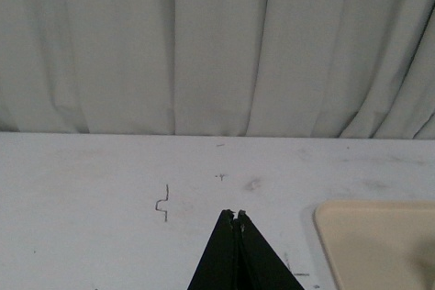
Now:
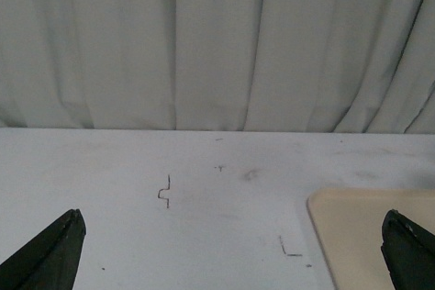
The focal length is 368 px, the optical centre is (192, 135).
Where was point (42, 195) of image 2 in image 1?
[33, 206]
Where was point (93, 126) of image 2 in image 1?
[88, 130]
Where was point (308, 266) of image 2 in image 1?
[316, 287]
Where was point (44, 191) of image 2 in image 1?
[35, 202]
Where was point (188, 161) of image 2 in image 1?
[188, 168]
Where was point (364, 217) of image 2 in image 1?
[374, 232]
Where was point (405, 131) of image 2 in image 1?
[414, 137]
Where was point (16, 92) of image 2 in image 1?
[7, 95]
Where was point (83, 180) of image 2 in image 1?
[76, 190]
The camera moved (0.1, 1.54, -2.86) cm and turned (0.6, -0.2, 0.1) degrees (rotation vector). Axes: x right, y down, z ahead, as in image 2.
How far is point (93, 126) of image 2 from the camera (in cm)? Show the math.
Same point in image 1: (88, 130)
Lens distortion: small
Corrected for the turn = (88, 130) rotated by (-0.6, 0.2, -0.1) degrees = (89, 134)
Shift in y = 134 - 126 = 8 px, too small to triangulate
Depth by eye ≈ 64.3 cm
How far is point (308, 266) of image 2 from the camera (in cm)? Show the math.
Same point in image 1: (316, 287)
Lens distortion: small
Corrected for the turn = (316, 287) rotated by (-0.6, 0.2, -0.1) degrees = (318, 291)
Shift in y = 291 - 266 = 25 px
Pixels from centre = 291 - 135 = 156 px
Depth = (focal length × move down - pixels from centre × move ahead) / shift = (368 × 1.54 - 156 × (-2.86)) / 25 = (566.72 - (-446.16)) / 25 = 1012.88 / 25 = 40.5 cm
